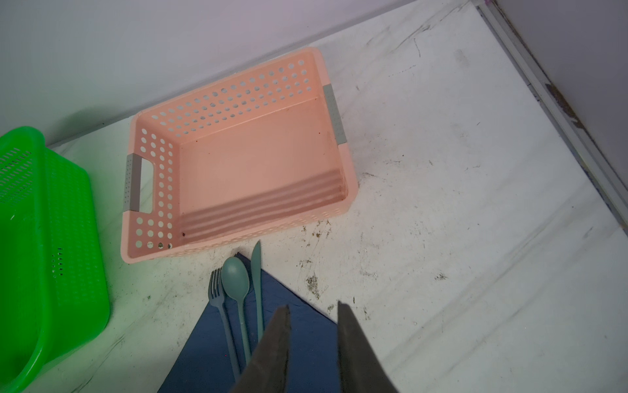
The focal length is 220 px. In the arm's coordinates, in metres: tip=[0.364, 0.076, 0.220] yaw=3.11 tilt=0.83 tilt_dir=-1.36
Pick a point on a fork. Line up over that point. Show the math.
Fork: pixel (217, 296)
Going straight down, the gripper lands at: (347, 286)
Error right in the picture ≈ -0.175 m
Error up in the picture ≈ -0.013 m
Picture right, in the arm's axes = (cos(yaw), sin(yaw)) = (cos(3.11), sin(3.11)) = (-1.000, 0.032)
Picture up, in the arm's axes = (-sin(yaw), cos(yaw)) = (-0.032, -1.000)
Move = error right × picture right + error up × picture up = -0.175 × (-1.000, 0.032) + (-0.013) × (-0.032, -1.000) = (0.175, 0.007) m
New position = tip + move = (0.364, 0.076) + (0.175, 0.007) = (0.539, 0.083) m
Length of the move = √(0.175² + 0.007²) = 0.175 m
Lined up to begin with (within 0.02 m)? 0.175 ≥ 0.02, so no
